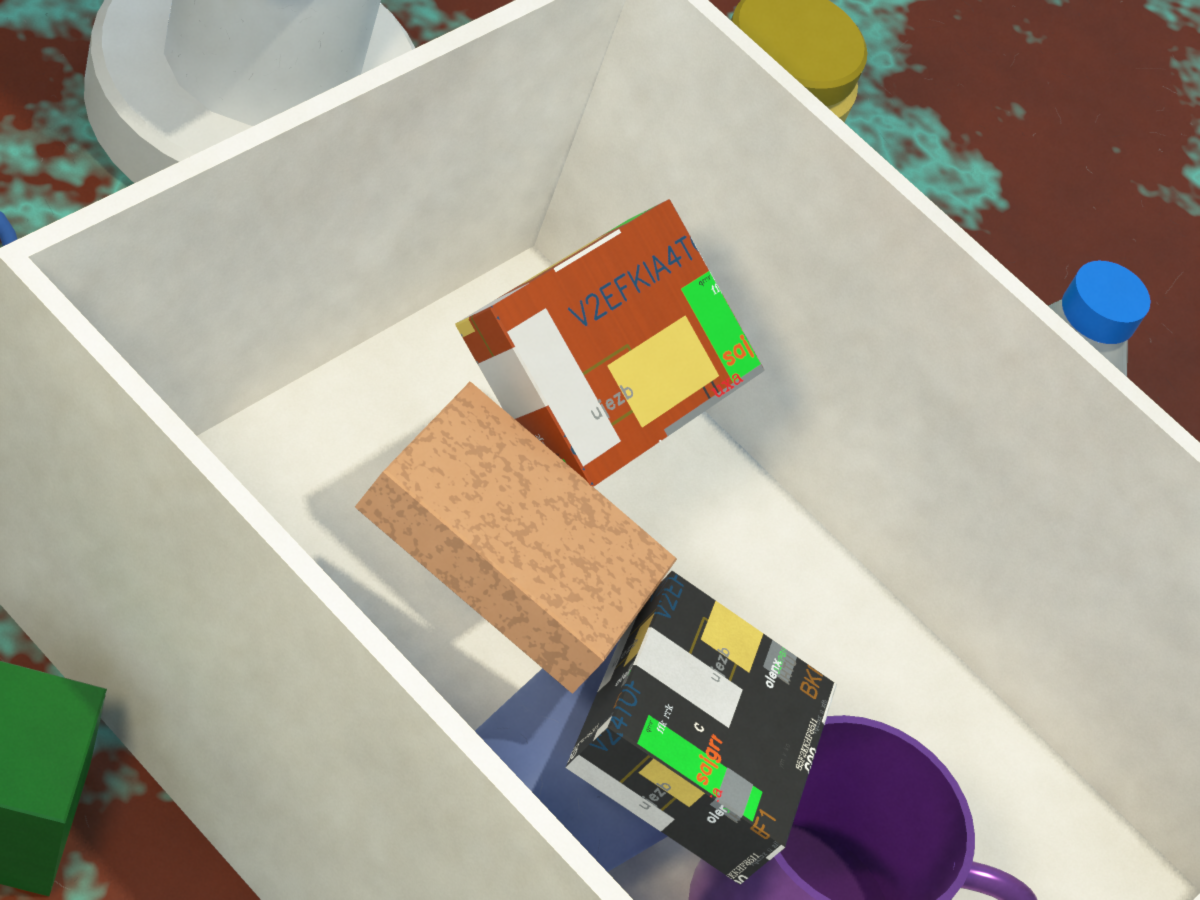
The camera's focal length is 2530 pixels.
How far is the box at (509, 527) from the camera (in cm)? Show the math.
Real size ≈ 9.3 cm
Opposite edges: (411, 443), (626, 628)
Size in the image = sqrt((626 - 411)^2 + (628 - 443)^2) = 284 px
Depth = focal length * real size / size in the image = 2530 * 9.3 / 284 = 82.8 cm
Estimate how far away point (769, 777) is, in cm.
81.8
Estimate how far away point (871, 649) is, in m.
1.005
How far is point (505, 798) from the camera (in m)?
0.725
